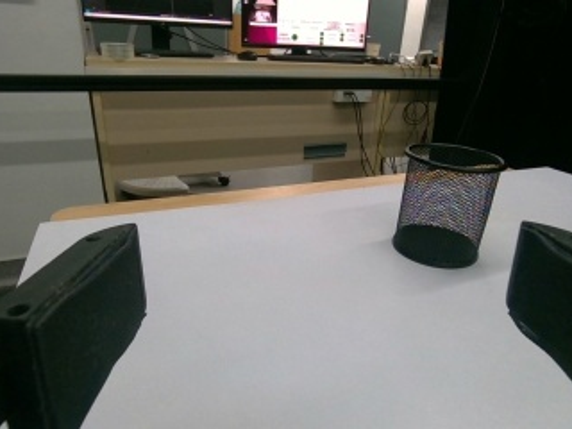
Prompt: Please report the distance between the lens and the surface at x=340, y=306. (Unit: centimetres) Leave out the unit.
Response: 30.1

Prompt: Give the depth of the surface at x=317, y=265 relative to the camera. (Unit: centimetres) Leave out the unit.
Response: 35.5

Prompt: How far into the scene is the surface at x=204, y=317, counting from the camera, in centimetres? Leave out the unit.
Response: 28.1

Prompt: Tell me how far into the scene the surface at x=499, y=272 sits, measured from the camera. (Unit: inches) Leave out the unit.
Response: 14.1

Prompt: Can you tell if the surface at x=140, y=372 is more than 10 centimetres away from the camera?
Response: Yep

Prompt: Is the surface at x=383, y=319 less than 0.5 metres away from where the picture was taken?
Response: Yep

